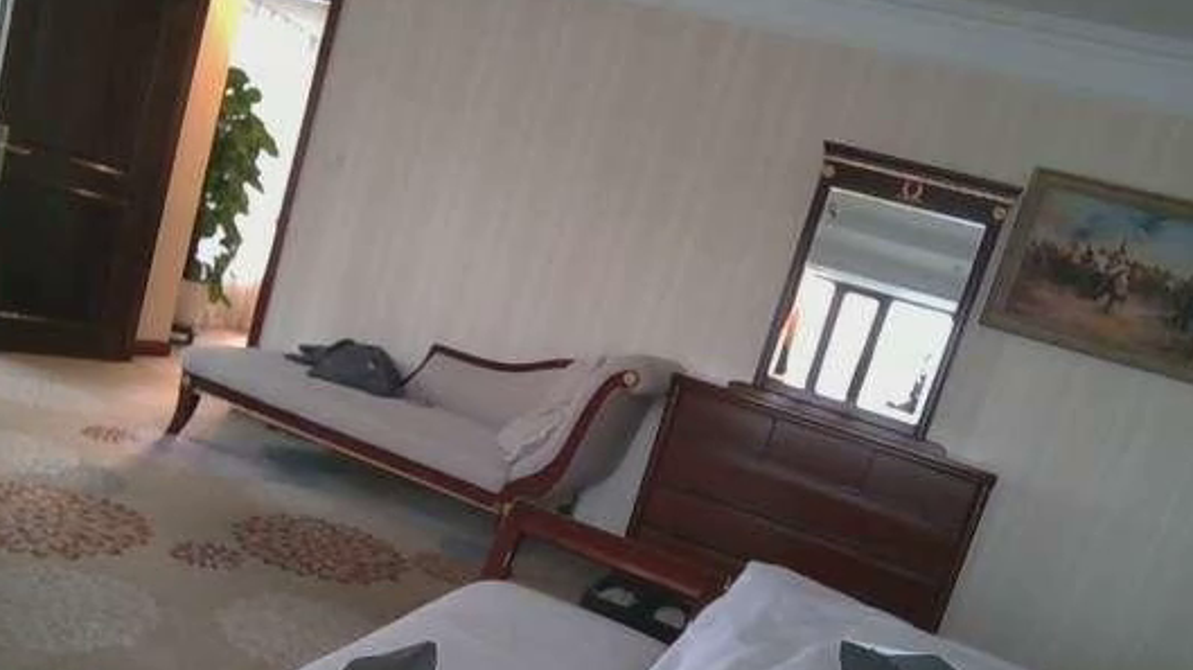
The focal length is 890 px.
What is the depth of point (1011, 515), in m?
3.396
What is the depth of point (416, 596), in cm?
273.2
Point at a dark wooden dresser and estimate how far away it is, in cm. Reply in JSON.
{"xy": [756, 477], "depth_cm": 319.9}
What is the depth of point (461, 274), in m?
3.964
